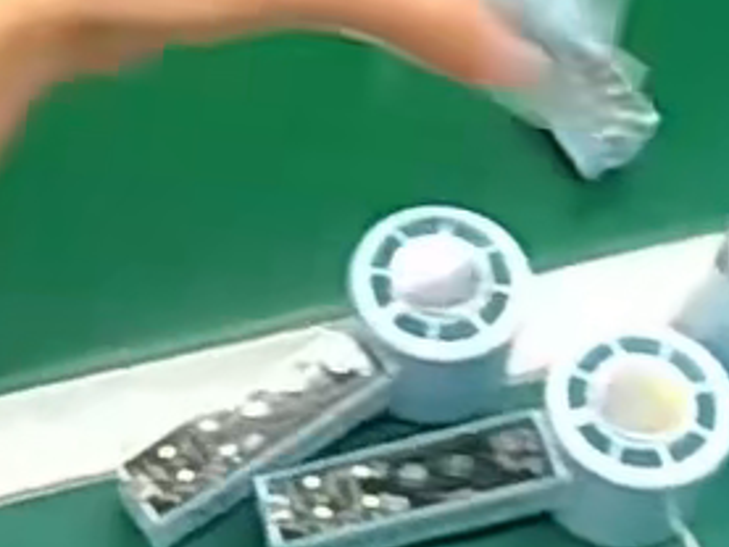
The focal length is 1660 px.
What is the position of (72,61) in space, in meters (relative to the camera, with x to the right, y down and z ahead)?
(-0.067, -0.049, 0.379)

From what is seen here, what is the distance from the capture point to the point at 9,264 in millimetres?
1105

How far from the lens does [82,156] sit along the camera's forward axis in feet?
3.626

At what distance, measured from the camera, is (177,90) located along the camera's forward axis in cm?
111.8

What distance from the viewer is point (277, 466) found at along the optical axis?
0.546 m

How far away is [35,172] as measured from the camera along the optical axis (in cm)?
109.8

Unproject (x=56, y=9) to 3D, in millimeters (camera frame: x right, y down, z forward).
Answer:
(-69, -60, 367)

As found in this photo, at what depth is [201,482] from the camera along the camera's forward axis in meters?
0.540

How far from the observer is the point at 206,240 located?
1.152 metres

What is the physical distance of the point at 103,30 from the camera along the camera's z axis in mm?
376

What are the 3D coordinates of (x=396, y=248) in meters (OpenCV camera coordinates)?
(0.010, -0.009, 0.568)

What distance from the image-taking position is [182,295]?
3.789ft
